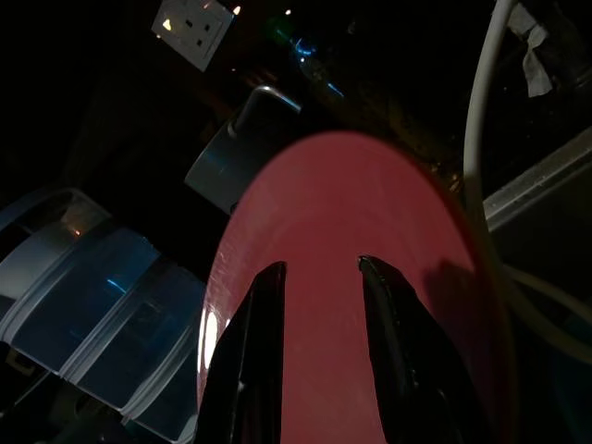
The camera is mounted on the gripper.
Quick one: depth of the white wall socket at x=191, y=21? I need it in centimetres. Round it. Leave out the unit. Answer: 45
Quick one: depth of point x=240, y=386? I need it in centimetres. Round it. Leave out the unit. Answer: 7
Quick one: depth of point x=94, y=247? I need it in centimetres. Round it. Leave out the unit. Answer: 58
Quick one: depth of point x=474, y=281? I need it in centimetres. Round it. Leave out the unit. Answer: 11
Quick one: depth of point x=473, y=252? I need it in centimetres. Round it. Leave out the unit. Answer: 11
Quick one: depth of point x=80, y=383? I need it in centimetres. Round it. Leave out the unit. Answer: 52
